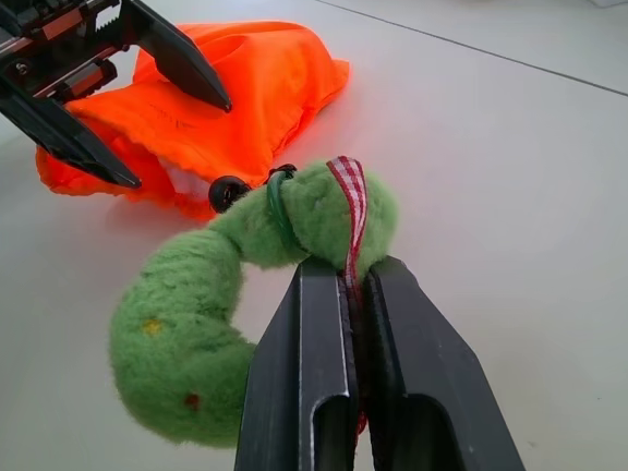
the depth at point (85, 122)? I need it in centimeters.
19.5

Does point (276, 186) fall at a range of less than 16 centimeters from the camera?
Yes.

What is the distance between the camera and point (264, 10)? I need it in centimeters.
42.3

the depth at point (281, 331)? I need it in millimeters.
74

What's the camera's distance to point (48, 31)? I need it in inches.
7.2

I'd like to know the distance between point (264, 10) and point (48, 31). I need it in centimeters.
28.3

